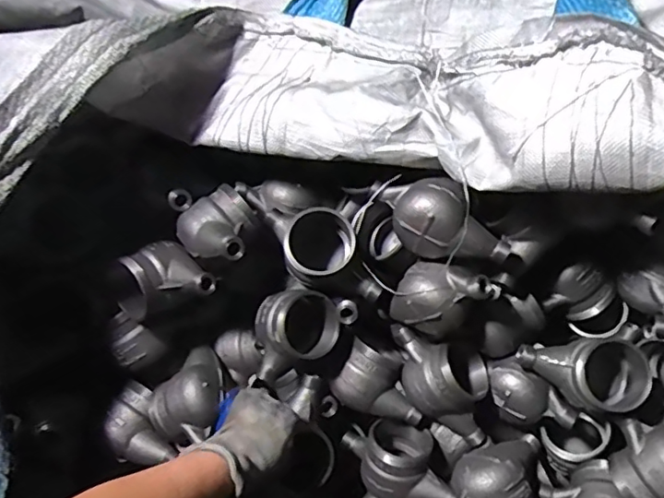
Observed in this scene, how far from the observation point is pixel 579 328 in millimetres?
689

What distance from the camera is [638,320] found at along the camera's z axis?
672 millimetres

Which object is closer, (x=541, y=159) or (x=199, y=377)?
(x=541, y=159)

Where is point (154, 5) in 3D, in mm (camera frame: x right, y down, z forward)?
(-218, -299, 695)

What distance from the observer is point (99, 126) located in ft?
2.068

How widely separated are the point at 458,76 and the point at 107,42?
335mm

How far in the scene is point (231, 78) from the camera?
2.143 ft

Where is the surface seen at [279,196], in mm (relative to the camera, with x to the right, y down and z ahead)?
(-65, -65, 692)

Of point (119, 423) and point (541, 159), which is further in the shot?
point (119, 423)

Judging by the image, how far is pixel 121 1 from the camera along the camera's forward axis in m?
0.638

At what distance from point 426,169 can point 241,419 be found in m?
0.327

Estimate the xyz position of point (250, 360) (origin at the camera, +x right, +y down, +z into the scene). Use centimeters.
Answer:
(-10.7, 14.6, 72.4)

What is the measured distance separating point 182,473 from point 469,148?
1.323 ft

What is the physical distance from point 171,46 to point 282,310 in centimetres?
30.9

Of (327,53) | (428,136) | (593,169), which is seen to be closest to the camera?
(593,169)

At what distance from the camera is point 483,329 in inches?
25.43

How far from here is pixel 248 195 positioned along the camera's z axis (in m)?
0.705

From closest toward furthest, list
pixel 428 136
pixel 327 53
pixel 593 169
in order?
pixel 593 169 < pixel 428 136 < pixel 327 53

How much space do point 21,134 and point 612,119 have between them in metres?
0.500

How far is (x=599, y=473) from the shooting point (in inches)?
23.93

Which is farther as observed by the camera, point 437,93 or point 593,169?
point 437,93

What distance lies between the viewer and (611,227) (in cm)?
60.4

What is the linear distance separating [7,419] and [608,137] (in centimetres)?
62.1
